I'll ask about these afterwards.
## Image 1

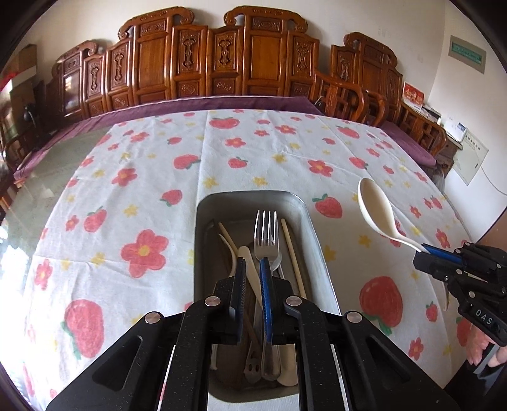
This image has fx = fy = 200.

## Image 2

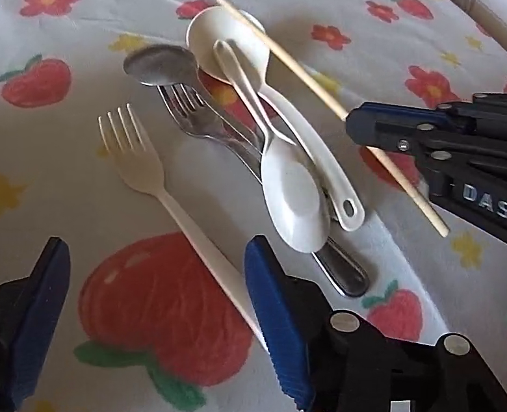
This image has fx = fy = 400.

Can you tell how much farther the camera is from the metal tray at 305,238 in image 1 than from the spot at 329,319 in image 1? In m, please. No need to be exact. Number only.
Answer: 0.14
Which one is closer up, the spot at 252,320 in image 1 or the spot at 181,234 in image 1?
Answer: spot at 252,320 in image 1
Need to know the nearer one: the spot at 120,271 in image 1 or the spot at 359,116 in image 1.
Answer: spot at 120,271 in image 1
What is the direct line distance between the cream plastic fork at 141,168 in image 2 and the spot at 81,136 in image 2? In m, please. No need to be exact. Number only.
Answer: 0.04
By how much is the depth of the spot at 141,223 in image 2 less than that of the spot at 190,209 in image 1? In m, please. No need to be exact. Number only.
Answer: 0.08
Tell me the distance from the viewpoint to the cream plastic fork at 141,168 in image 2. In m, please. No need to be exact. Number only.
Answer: 0.21
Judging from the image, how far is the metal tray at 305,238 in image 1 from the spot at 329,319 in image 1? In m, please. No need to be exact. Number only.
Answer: 0.15
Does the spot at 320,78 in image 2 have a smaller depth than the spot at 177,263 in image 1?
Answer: Nope
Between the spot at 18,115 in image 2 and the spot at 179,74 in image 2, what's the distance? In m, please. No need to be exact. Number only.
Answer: 0.10
